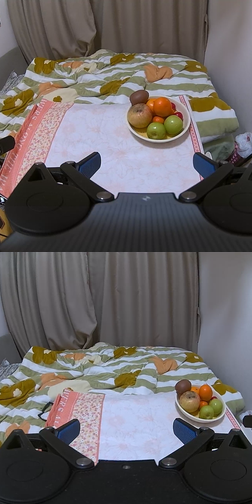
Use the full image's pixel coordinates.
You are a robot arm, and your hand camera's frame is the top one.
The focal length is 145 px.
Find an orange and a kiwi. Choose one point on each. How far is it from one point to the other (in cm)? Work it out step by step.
Orange: pixel (162, 106), depth: about 41.6 cm
Kiwi: pixel (139, 97), depth: about 45.5 cm
Offset across the image: about 7.6 cm
Depth offset = 45.5 - 41.6 = 3.9 cm
Total distance = sqrt(offset across the image^2 + depth offset^2) = sqrt(7.6^2 + 3.9^2) = 8.5 cm
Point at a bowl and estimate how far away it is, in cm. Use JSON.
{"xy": [186, 124], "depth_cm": 42.8}
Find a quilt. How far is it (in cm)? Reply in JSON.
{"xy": [105, 77], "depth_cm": 103.1}
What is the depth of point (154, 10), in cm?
111.0
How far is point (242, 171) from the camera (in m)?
0.073
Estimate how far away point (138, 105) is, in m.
0.430
